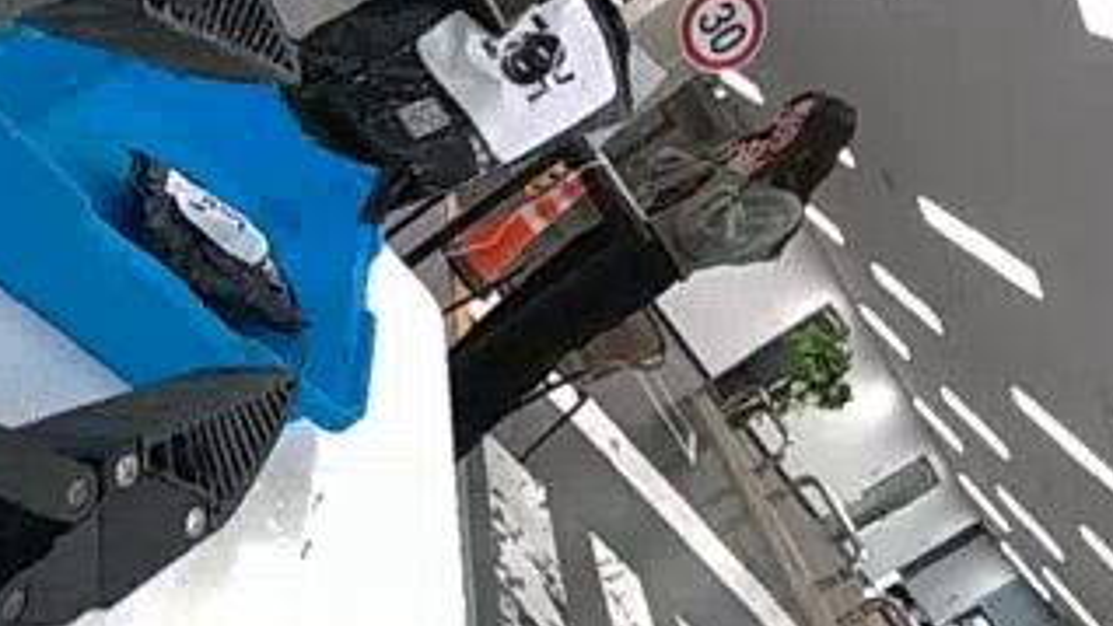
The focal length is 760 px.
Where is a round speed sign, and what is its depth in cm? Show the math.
Position in the image: (722, 29)
Edges: (680, 26), (764, 26)
Apparent size = 764 - 680 = 84 px
Physical size ≈ 40.2 cm
Distance = focal length * physical size / apparent size = 760 * 40.2 / 84 = 363.7 cm
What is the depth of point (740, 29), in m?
3.607
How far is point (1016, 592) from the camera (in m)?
6.524
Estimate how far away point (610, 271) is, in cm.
201.8
